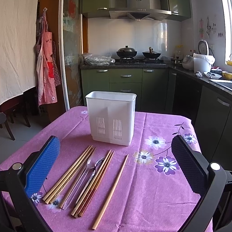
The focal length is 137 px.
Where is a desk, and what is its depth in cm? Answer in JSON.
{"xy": [148, 198], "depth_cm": 23.9}
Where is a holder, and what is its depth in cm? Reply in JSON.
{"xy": [111, 116], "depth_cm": 39.4}
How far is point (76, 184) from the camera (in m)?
0.278
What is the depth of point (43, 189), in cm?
25.1
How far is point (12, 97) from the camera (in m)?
0.932
